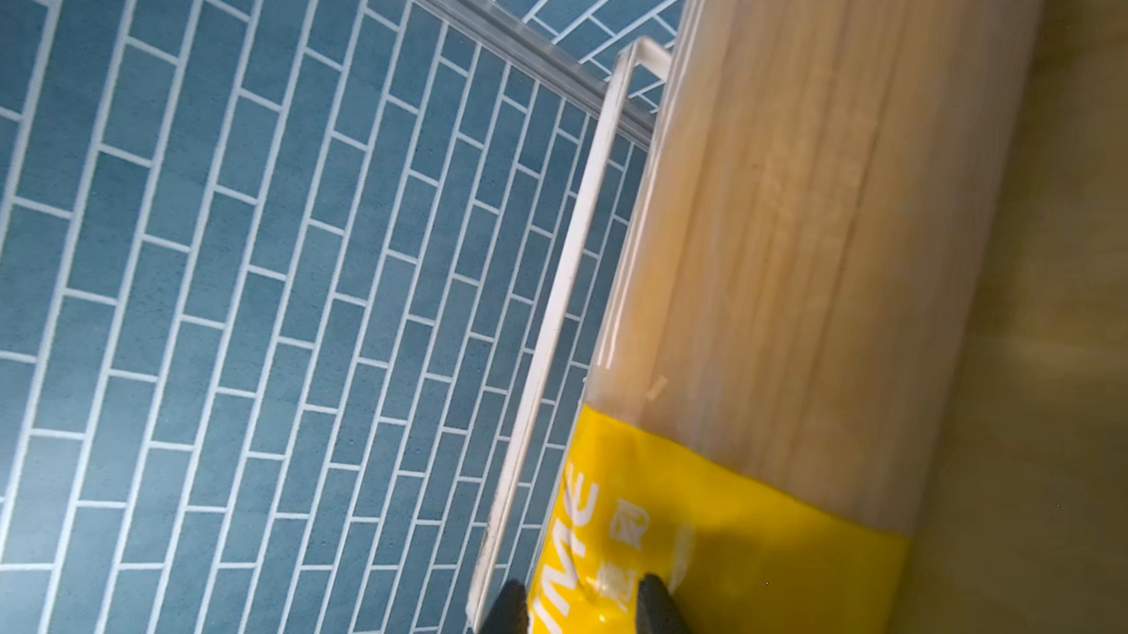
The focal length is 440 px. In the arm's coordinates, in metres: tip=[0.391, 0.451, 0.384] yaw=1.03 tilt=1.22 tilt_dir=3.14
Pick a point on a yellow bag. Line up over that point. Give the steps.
Yellow bag: at (780, 579)
Spot straight below the gripper: (602, 591)
Gap right in the picture ≈ 0.038 m
Gap up in the picture ≈ 0.003 m
Picture right, in the arm's axes = (cos(yaw), sin(yaw)) = (cos(1.03), sin(1.03)) = (0.515, 0.857)
Picture up, in the arm's axes = (-sin(yaw), cos(yaw)) = (-0.857, 0.515)
Move = gap right × picture right + gap up × picture up = 0.038 × (0.515, 0.857) + 0.003 × (-0.857, 0.515) = (0.017, 0.034) m
Goal = tip + move = (0.391, 0.451) + (0.017, 0.034) = (0.408, 0.485) m
Length of the move = √(0.017² + 0.034²) = 0.038 m
Lined up before moving (within 0.02 m)? 0.038 ≥ 0.02, so no
